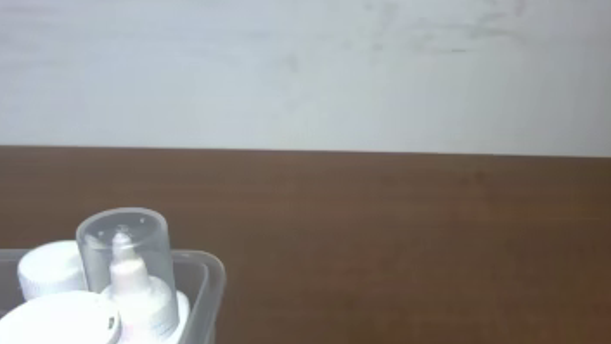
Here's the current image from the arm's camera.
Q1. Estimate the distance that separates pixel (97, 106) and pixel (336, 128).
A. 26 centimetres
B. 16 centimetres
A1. A

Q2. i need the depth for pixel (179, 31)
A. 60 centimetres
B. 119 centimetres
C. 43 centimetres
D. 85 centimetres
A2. A

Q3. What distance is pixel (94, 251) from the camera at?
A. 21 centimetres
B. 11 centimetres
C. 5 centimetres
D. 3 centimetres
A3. A

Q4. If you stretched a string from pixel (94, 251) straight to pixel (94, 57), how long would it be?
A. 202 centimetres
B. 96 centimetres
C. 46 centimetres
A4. C

